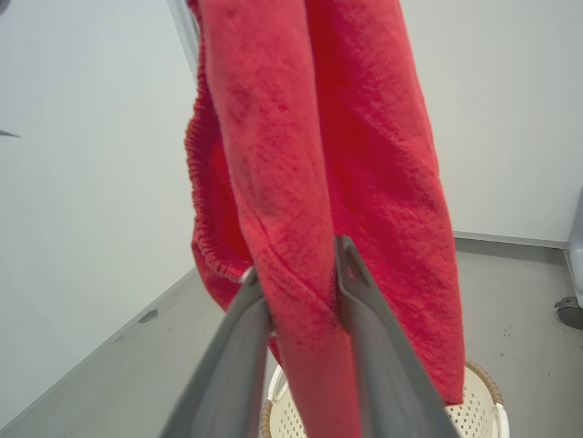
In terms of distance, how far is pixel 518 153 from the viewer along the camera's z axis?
62.8 cm

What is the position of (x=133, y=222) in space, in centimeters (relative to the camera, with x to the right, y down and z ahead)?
(-40.0, 0.9, 75.5)

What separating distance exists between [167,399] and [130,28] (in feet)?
2.744

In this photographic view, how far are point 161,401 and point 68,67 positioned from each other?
2.391 feet

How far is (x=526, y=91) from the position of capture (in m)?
0.571

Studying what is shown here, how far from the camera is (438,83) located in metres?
0.643

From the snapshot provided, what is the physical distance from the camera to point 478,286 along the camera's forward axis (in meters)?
0.706

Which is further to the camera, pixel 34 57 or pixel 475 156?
pixel 475 156

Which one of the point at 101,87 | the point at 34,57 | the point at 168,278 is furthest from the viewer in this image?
the point at 168,278

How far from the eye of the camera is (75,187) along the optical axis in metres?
0.650

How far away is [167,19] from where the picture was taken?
75.2cm

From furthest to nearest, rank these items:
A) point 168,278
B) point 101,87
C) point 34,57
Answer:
point 168,278
point 101,87
point 34,57

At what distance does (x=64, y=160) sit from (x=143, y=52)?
1.047ft

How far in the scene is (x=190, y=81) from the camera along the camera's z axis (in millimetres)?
827

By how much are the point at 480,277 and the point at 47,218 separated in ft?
3.283

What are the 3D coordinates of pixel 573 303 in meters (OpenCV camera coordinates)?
(0.557, 0.167, 0.557)

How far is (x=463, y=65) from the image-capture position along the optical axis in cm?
60.4

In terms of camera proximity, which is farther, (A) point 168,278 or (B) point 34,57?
(A) point 168,278

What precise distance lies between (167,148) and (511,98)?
814 mm

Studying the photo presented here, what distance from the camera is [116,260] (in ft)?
2.413

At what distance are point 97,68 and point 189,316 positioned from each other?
2.141ft

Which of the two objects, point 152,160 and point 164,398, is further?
point 152,160

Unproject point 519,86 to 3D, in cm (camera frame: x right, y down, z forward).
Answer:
(45.6, -26.6, 57.1)
